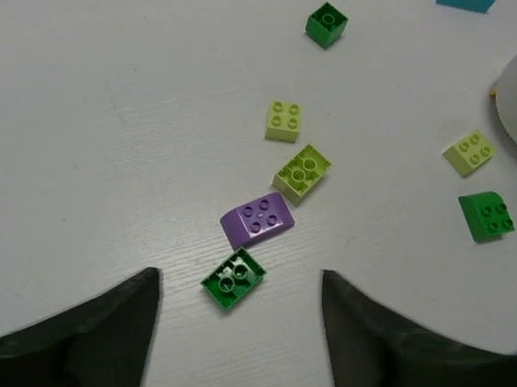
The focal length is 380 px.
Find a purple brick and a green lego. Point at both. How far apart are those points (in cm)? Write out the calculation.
Purple brick: pixel (261, 219), depth ~ 33.9 cm
Green lego: pixel (485, 210), depth ~ 36.0 cm
Gap across the image ~ 21.5 cm
Depth gap = 36.0 - 33.9 = 2.1 cm
Total distance = sqrt(gap across the image**2 + depth gap**2) = sqrt(21.5**2 + 2.1**2) = 21.6 cm
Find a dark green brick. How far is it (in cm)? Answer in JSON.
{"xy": [325, 25], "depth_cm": 40.9}
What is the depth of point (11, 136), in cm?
35.6
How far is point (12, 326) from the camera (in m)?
0.31
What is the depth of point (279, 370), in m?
0.32
